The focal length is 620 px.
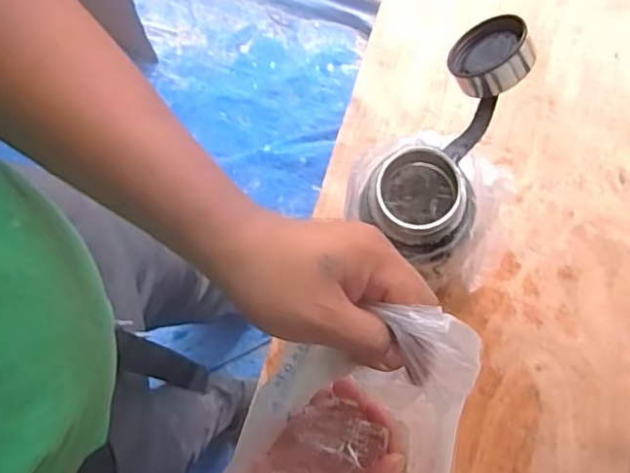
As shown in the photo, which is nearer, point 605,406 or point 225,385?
point 605,406

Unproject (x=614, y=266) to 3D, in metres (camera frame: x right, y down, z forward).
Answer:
(0.312, 0.031, 0.622)

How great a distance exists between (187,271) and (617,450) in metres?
0.56

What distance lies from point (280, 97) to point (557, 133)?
0.82 meters

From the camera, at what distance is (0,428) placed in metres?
0.30

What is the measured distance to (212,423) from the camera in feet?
3.55

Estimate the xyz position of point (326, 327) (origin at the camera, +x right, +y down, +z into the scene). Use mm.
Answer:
(6, 45, 303)

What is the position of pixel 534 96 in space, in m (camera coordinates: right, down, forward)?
(0.242, -0.154, 0.673)

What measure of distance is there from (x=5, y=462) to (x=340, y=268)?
0.18 m

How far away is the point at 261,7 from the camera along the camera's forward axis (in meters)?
1.43

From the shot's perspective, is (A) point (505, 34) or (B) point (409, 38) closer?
(A) point (505, 34)

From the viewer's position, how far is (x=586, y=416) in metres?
0.60

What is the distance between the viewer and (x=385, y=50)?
2.326 ft

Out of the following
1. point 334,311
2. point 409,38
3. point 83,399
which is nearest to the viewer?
point 334,311

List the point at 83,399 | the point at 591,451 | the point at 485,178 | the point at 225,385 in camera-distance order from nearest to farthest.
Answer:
the point at 83,399 → the point at 485,178 → the point at 591,451 → the point at 225,385

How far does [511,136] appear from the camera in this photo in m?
0.67

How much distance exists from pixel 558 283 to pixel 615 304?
61 mm

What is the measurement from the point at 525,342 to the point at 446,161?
283 mm

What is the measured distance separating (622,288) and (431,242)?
311mm

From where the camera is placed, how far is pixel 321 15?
1.40 meters

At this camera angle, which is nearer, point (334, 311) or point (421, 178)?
point (334, 311)

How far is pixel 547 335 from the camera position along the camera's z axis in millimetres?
619

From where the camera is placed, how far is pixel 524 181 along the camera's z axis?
656 millimetres
